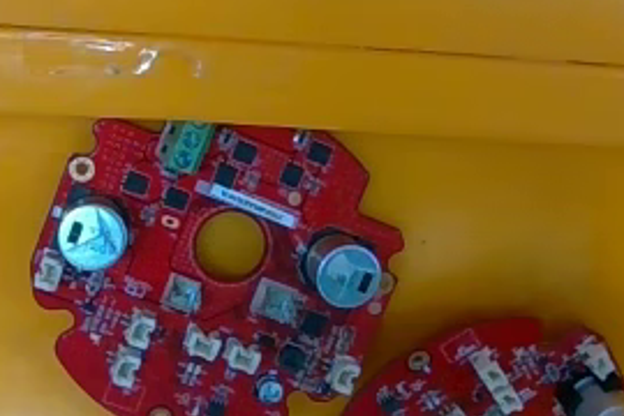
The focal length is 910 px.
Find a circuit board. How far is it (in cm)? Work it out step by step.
Pixel: (119, 239)
Endpoints: (32, 272), (390, 293)
Size in pixels = √((390 - 32)² + (293 - 272)²) = 359 px
Physical size ≈ 9.3 cm
Depth = focal length × physical size / size in pixels = 910 × 9.3 / 359 = 23.6 cm
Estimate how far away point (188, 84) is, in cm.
16.1
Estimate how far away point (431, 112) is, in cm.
16.7
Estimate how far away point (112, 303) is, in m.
0.231
